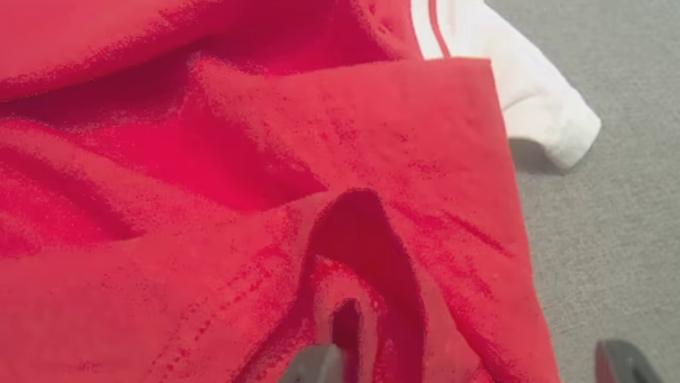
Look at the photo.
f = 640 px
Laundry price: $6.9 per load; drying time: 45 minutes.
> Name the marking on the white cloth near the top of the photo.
A red stripe
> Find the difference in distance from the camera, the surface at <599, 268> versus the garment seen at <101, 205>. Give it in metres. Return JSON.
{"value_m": 0.044}
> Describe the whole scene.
A rumpled red cloth with folds and creases fills most of the view, lying on a grey surface. A piece of white cloth sticks out at the upper right. Two dark gripper tips show along the bottom edge.
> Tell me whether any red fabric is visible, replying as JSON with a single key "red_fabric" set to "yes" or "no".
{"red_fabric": "yes"}
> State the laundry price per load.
The laundry price is $6.9 per load.
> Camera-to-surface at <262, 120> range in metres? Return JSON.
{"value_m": 0.208}
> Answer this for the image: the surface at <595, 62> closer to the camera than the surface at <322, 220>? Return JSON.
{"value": false}
